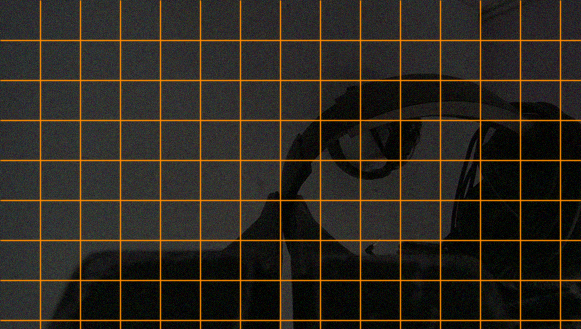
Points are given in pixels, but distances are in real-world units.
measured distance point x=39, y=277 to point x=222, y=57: 13.6 inches
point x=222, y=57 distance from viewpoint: 16.7 inches
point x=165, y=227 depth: 15.1 inches
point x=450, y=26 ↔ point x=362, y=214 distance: 20.0 inches
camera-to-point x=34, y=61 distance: 12.6 inches
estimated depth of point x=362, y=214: 21.5 inches
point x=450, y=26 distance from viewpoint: 27.3 inches
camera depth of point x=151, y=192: 14.8 inches
